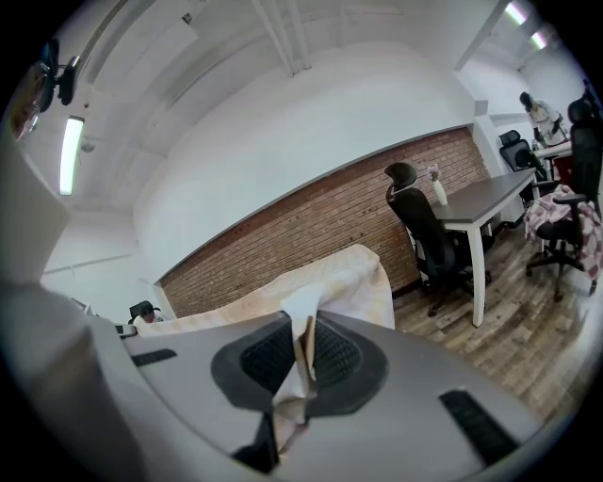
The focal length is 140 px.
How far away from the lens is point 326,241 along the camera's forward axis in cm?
138.2

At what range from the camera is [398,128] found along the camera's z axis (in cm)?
98.0

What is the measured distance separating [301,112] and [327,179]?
751 mm

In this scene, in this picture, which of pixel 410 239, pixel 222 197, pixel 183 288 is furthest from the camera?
pixel 183 288

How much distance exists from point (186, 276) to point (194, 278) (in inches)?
8.44

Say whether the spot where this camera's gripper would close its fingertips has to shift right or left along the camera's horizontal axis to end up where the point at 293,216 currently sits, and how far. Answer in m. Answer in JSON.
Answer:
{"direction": "left", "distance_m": 0.086}

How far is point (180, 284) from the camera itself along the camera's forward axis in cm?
191.0

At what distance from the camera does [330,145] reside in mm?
1129

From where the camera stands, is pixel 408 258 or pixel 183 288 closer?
pixel 408 258

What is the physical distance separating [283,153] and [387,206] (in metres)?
1.121

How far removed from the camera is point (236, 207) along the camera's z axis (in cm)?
136.9

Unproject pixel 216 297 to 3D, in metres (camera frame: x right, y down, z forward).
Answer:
(-1.229, 0.774, 1.765)

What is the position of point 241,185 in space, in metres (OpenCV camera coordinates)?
(-0.623, -0.580, 1.325)

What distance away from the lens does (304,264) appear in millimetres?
1451

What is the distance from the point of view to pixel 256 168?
1.272 m

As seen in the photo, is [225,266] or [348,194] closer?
[348,194]

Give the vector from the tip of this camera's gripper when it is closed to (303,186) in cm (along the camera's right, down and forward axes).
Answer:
(1.7, -57.5, 116.5)

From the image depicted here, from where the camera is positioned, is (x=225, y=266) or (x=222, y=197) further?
(x=225, y=266)

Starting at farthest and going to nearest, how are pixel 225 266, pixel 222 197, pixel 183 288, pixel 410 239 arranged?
pixel 183 288 > pixel 225 266 > pixel 222 197 > pixel 410 239

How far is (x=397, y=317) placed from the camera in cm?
107.3

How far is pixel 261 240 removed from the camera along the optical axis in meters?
1.509

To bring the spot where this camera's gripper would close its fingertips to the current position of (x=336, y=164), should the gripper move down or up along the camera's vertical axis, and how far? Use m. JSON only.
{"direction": "up", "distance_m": 0.749}

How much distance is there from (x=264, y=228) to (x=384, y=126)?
5.211 feet

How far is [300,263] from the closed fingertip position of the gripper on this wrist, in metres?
1.363

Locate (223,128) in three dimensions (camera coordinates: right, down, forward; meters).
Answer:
(-0.929, -1.347, 1.275)

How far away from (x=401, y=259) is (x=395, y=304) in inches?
18.70

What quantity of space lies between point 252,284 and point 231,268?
33.4 centimetres
